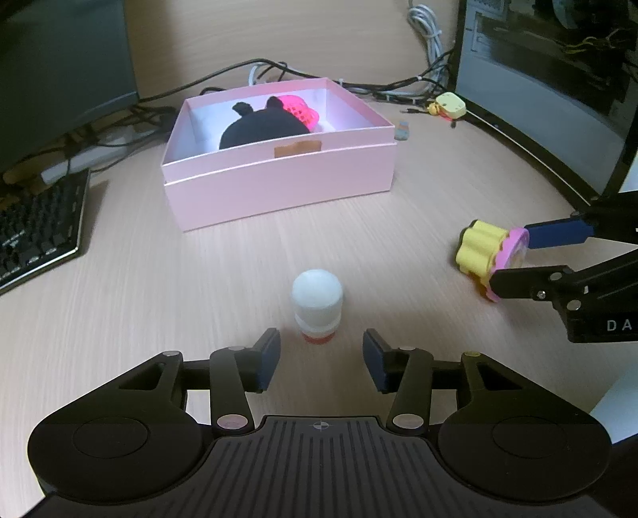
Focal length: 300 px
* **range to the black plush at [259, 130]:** 24.1 cm.
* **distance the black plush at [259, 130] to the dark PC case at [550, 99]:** 37.2 cm.
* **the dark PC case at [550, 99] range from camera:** 25.9 cm.
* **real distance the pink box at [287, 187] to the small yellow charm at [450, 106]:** 35.8 cm.
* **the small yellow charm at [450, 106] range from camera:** 41.1 cm.
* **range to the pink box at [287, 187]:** 24.0 cm.
